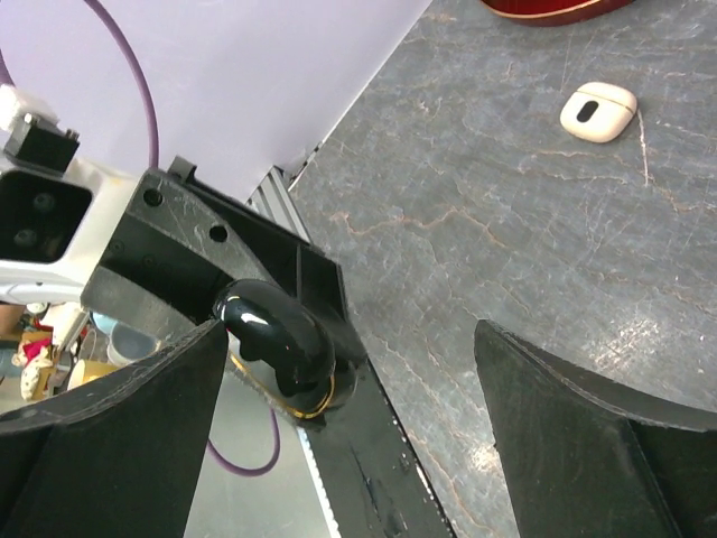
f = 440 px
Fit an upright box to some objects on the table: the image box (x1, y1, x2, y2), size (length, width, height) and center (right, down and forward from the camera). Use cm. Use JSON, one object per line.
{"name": "white earbud case", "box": [560, 82, 637, 143], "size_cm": [4.7, 4.6, 2.5], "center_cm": [19.8, -12.4, 35.7]}

